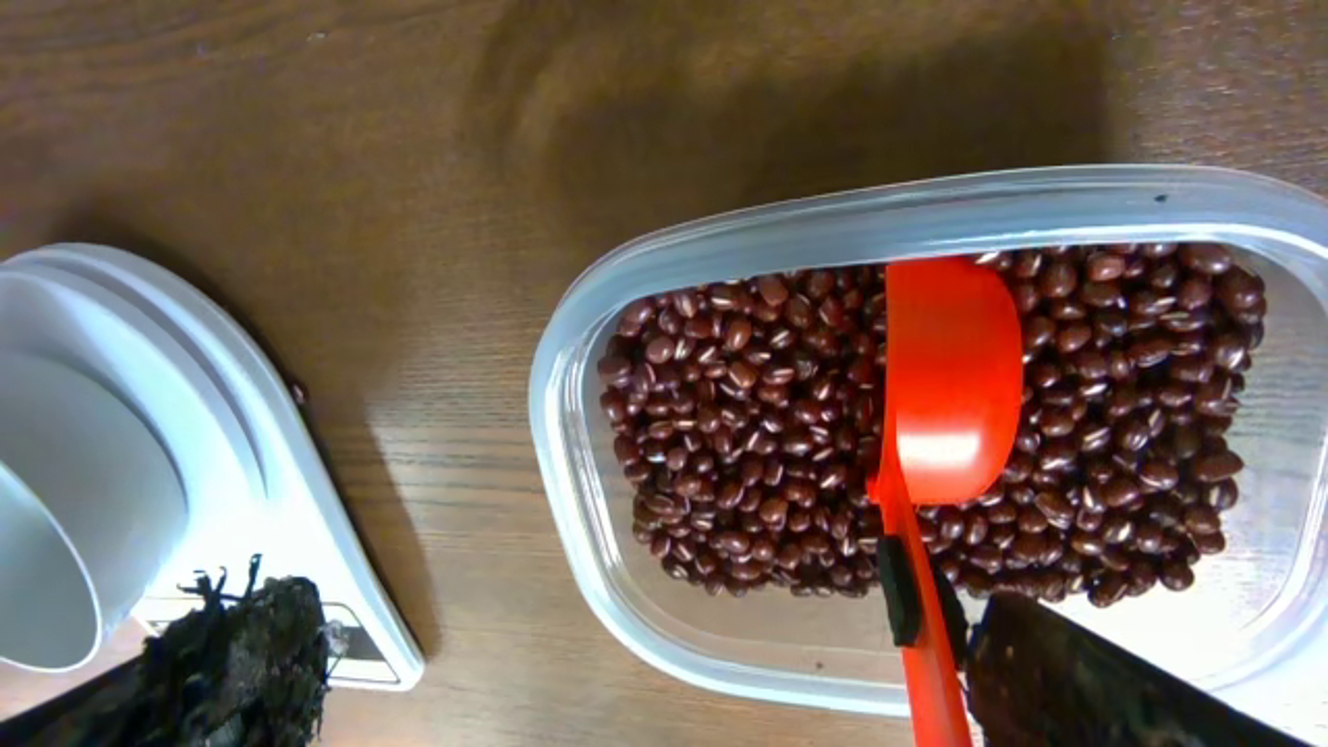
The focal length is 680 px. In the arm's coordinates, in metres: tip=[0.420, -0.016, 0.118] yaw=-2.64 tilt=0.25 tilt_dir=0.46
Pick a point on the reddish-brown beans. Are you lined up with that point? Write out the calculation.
Reddish-brown beans: at (725, 434)
Going straight down, the gripper lands at: (738, 395)
Offset right in the image ≈ -0.002 m
Offset up in the image ≈ -0.010 m
Image right, in the arm's axes = (cos(yaw), sin(yaw)) = (cos(-2.64), sin(-2.64)) = (-0.877, -0.481)
Image up, in the arm's axes = (-sin(yaw), cos(yaw)) = (0.481, -0.877)
Move = offset right * image right + offset up * image up = -0.002 * (-0.877, -0.481) + (-0.010) * (0.481, -0.877) = (-0.003, 0.010) m
New position = tip + move = (0.420, -0.016) + (-0.003, 0.010) = (0.417, -0.006) m
Length of the move = sqrt((-0.003)^2 + 0.010^2) = 0.010 m
Lined up (within 0.02 m)? 0.010 < 0.02, so yes
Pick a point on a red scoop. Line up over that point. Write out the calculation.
Red scoop: at (945, 395)
Going straight down, the gripper lands at: (738, 395)
Offset right in the image ≈ 0.043 m
Offset up in the image ≈ 0.013 m
Image right, in the arm's axes = (cos(yaw), sin(yaw)) = (cos(-2.64), sin(-2.64)) = (-0.877, -0.481)
Image up, in the arm's axes = (-sin(yaw), cos(yaw)) = (0.481, -0.877)
Move = offset right * image right + offset up * image up = 0.043 * (-0.877, -0.481) + 0.013 * (0.481, -0.877) = (-0.031, -0.032) m
New position = tip + move = (0.420, -0.016) + (-0.031, -0.032) = (0.389, -0.048) m
Length of the move = sqrt((-0.031)^2 + (-0.032)^2) = 0.045 m
Lined up already (within 0.02 m)? 0.045 >= 0.02, so no
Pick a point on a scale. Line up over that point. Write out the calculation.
Scale: at (291, 499)
Going straight down, the gripper lands at: (738, 395)
Offset right in the image ≈ -0.175 m
Offset up in the image ≈ -0.082 m
Image right, in the arm's axes = (cos(yaw), sin(yaw)) = (cos(-2.64), sin(-2.64)) = (-0.877, -0.481)
Image up, in the arm's axes = (-sin(yaw), cos(yaw)) = (0.481, -0.877)
Move = offset right * image right + offset up * image up = -0.175 * (-0.877, -0.481) + (-0.082) * (0.481, -0.877) = (0.114, 0.156) m
New position = tip + move = (0.420, -0.016) + (0.114, 0.156) = (0.534, 0.140) m
Length of the move = sqrt(0.114^2 + 0.156^2) = 0.193 m
Lined up already (within 0.02 m)? 0.193 >= 0.02, so no
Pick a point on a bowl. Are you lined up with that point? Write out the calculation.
Bowl: at (61, 478)
Going straight down, the gripper lands at: (738, 395)
Offset right in the image ≈ -0.204 m
Offset up in the image ≈ -0.045 m
Image right, in the arm's axes = (cos(yaw), sin(yaw)) = (cos(-2.64), sin(-2.64)) = (-0.877, -0.481)
Image up, in the arm's axes = (-sin(yaw), cos(yaw)) = (0.481, -0.877)
Move = offset right * image right + offset up * image up = -0.204 * (-0.877, -0.481) + (-0.045) * (0.481, -0.877) = (0.157, 0.138) m
New position = tip + move = (0.420, -0.016) + (0.157, 0.138) = (0.577, 0.122) m
Length of the move = sqrt(0.157^2 + 0.138^2) = 0.209 m
Lined up (within 0.02 m)? 0.209 >= 0.02, so no
